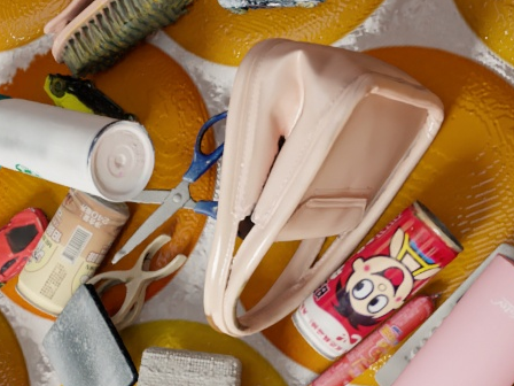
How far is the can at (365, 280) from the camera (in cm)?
81.7
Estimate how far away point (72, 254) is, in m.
0.92
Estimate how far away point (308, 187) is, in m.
0.74
